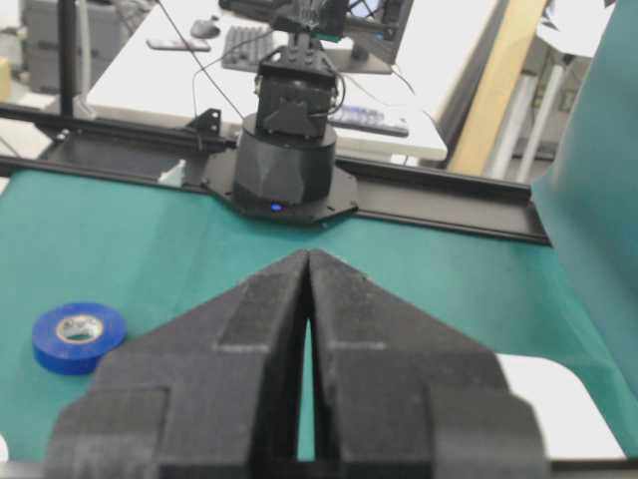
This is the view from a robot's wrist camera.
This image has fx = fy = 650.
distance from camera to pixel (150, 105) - 102.8 cm
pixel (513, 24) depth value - 205.3 cm
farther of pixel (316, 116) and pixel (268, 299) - pixel (316, 116)
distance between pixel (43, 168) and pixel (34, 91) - 209.8 cm
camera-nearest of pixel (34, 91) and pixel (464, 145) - pixel (464, 145)
